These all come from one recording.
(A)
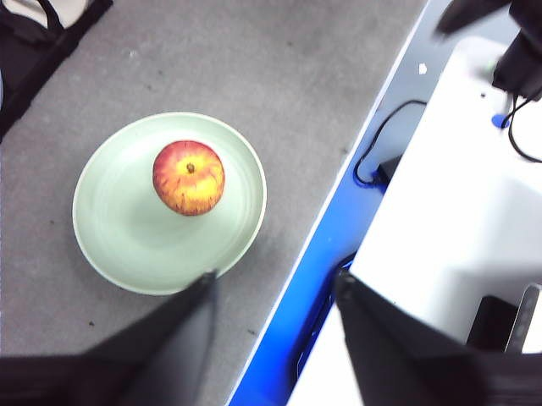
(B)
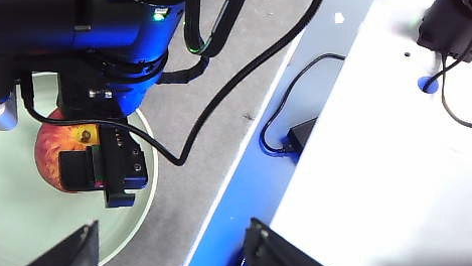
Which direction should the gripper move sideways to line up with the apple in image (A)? left
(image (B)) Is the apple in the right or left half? left
